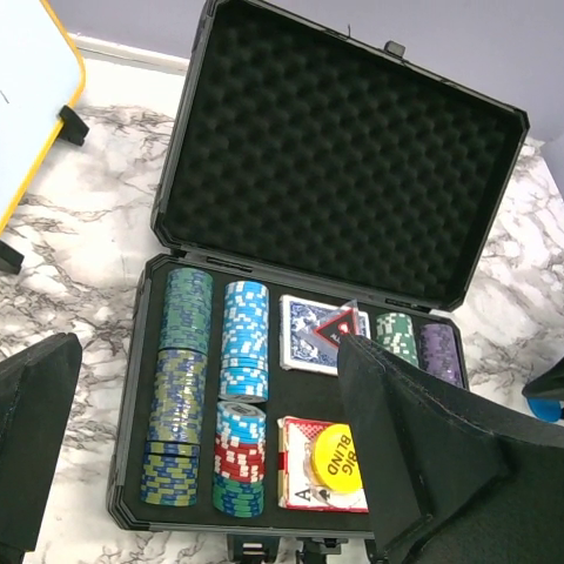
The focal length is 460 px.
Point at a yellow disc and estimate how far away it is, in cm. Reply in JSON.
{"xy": [335, 461], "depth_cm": 34.6}
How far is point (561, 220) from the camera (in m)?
0.738
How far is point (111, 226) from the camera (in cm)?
44.0
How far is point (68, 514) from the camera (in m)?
0.336
